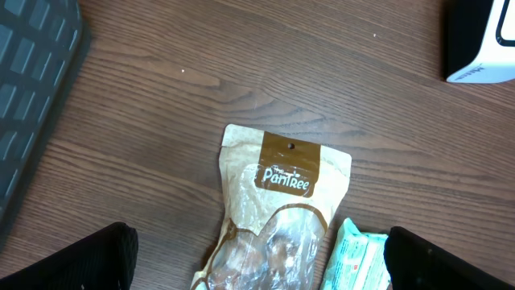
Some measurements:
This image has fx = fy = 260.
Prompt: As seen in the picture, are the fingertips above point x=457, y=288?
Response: yes

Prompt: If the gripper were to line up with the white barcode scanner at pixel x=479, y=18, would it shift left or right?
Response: right

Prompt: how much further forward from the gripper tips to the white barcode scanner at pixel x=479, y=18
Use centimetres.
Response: 24.0

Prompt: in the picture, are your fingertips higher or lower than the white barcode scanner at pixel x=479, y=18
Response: lower

